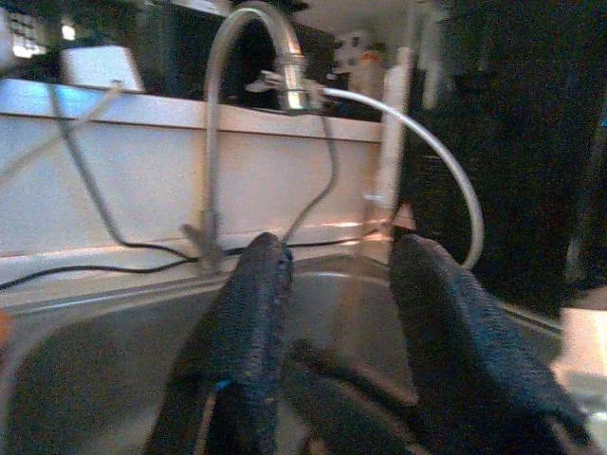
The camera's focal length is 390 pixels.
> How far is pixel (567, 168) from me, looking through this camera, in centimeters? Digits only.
43.7
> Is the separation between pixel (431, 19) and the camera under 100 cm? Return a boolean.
true
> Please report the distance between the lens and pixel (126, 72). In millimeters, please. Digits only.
434
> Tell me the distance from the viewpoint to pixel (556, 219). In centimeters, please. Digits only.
45.4
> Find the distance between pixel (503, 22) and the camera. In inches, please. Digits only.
18.7
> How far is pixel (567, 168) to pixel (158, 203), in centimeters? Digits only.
51.9
